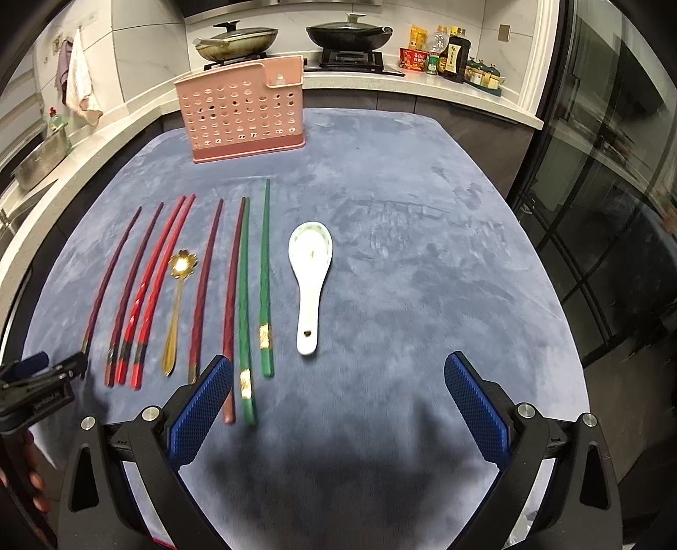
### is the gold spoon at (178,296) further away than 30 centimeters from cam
nope

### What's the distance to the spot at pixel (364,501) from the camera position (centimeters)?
About 12.1 centimeters from the camera.

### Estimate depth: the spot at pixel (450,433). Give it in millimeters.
The camera is 146 millimeters from the spot at pixel (450,433).

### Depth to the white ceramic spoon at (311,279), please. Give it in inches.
I'd estimate 8.1 inches.

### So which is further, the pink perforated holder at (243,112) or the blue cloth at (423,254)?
The pink perforated holder is further away.

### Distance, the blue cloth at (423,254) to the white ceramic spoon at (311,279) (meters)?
Looks like 0.109 meters.

